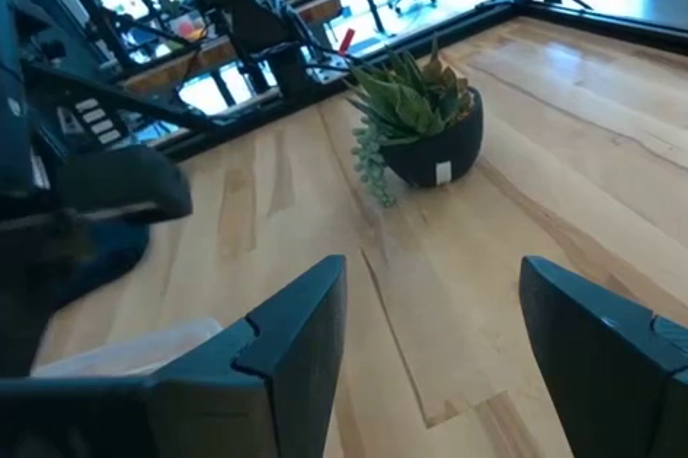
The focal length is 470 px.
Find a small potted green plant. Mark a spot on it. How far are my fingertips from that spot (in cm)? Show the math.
Where the fingertips would meet: at (447, 278), depth ≈ 10.9 cm
Small potted green plant: at (421, 135), depth ≈ 36.7 cm
Forward = object depth - fingertip depth = 36.7 - 10.9 = 25.8 cm
Right of the fingertips ≈ 0.4 cm
Down from the fingertips ≈ -6.7 cm
Straight-line distance = sqrt(forward^2 + right^2 + down^2) = sqrt(25.8^2 + 0.4^2 + (-6.7)^2) = 26.7 cm
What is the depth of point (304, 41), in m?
0.671
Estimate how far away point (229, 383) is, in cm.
5.1
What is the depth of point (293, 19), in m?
0.647
